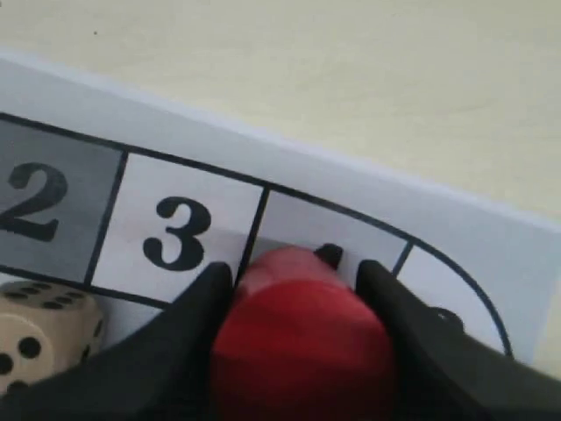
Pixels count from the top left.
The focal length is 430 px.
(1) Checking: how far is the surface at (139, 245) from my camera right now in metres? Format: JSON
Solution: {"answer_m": 0.14}
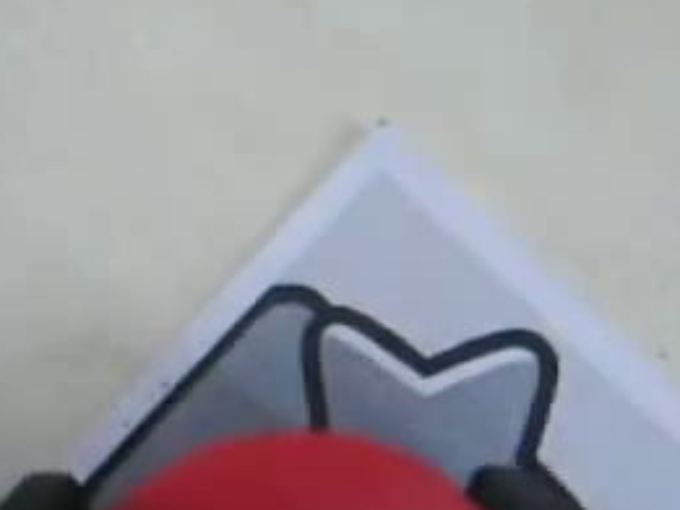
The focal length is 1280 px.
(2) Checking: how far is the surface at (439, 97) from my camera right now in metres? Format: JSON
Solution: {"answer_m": 0.15}
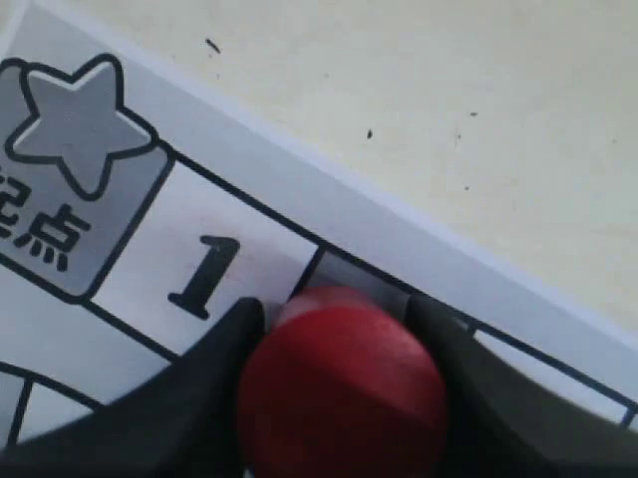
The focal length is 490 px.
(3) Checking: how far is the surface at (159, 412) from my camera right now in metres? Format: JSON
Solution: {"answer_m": 0.07}
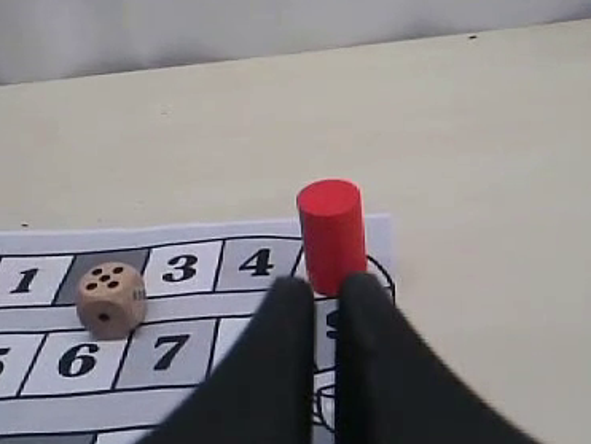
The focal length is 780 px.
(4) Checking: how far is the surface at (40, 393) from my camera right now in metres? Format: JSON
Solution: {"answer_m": 0.40}
